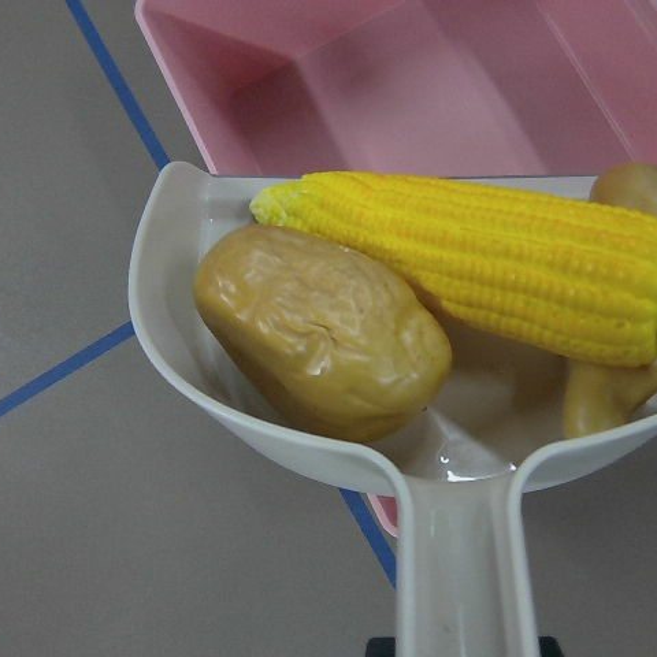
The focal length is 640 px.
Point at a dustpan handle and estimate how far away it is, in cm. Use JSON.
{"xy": [466, 602], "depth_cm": 13.0}
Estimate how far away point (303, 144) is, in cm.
43.2
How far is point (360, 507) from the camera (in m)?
0.40
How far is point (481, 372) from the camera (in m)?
0.21
